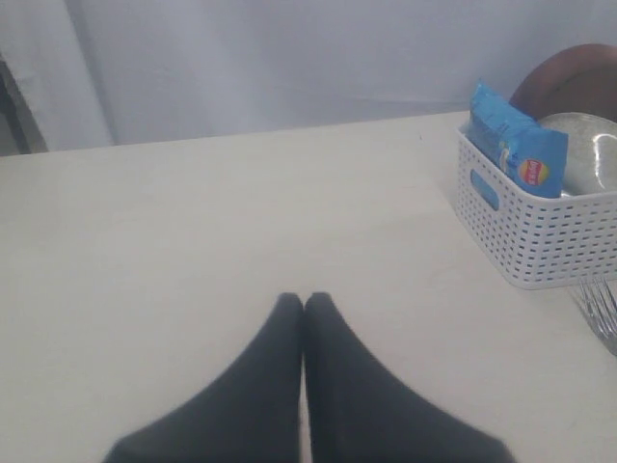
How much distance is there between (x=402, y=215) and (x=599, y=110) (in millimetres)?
187

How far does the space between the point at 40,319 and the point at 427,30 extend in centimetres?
81.0

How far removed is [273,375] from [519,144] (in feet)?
0.98

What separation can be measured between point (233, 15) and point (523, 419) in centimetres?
76.3

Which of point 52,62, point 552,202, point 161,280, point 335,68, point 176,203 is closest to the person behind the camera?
point 552,202

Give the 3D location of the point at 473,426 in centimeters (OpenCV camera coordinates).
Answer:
(9.9, 12.9, 28.5)

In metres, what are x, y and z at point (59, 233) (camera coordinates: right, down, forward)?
(-0.246, 0.024, 0.476)

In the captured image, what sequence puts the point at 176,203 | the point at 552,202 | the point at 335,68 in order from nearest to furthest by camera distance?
the point at 552,202 < the point at 176,203 < the point at 335,68

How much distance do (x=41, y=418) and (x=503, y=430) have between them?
0.932 ft

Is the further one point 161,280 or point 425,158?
point 425,158

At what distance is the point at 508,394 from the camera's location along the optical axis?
0.988ft

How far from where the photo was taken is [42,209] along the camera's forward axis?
0.52 m

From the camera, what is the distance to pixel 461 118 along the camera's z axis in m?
0.67

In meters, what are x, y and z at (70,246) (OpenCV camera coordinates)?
(-0.226, 0.035, 0.458)

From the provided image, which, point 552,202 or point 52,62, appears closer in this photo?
point 552,202

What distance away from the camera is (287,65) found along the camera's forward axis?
0.91 metres

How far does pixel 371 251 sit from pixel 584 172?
0.18 metres

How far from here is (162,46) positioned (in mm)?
816

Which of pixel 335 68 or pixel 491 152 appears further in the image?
pixel 335 68

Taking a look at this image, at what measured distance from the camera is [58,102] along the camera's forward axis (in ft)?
2.77

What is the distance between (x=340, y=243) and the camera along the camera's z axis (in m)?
0.44

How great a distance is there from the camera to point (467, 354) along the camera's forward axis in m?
0.33

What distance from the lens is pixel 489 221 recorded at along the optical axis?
39.5 centimetres
